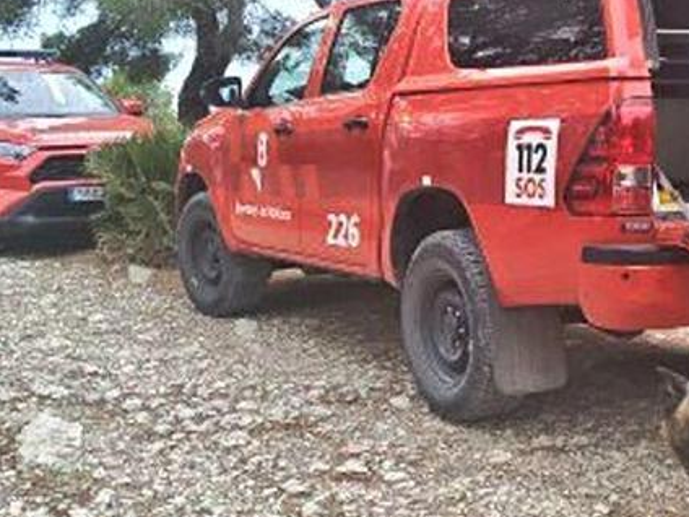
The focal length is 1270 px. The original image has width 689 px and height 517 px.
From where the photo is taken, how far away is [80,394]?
21.2 ft

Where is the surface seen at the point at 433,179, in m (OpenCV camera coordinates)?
(0.38, -0.34, 5.49)

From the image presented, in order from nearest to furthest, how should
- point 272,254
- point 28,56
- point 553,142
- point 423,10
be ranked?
point 553,142 < point 423,10 < point 272,254 < point 28,56

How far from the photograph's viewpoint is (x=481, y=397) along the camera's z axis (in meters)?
5.30

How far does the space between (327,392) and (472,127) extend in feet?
5.58

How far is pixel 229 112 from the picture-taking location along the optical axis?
7619 mm

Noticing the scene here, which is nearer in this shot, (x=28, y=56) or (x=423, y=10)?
(x=423, y=10)

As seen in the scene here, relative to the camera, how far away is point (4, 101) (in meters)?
11.6

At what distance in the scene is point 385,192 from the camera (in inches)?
233

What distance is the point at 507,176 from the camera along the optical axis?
5020 mm

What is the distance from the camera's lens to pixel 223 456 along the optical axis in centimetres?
542

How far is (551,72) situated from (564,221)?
60cm

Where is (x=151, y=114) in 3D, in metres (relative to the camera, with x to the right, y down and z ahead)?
(-1.92, -1.45, 13.05)

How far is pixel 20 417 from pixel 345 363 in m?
1.66

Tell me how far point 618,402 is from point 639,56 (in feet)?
5.98

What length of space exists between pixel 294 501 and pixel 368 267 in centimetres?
162

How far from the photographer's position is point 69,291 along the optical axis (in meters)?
9.22

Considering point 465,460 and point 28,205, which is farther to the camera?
point 28,205

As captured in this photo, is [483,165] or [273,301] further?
[273,301]

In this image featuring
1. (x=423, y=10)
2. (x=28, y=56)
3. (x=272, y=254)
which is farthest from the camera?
(x=28, y=56)

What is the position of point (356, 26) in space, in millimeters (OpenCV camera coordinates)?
(65, -1186, 6526)

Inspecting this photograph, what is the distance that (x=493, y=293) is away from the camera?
206 inches

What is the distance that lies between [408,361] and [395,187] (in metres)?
0.93
